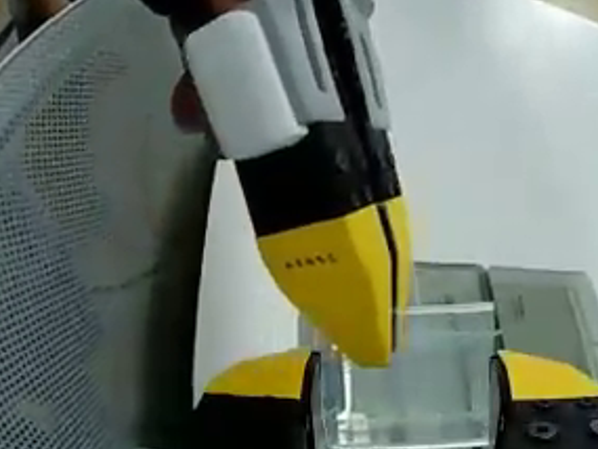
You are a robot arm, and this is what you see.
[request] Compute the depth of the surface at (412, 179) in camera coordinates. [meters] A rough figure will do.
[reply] around 0.39 meters
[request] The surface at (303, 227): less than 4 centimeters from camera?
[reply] no
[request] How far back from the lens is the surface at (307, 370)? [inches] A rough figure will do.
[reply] around 4 inches
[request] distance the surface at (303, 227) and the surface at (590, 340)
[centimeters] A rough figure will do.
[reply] around 32 centimeters
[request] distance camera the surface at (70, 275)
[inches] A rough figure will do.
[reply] around 9 inches
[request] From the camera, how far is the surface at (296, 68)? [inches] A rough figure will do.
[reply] around 4 inches
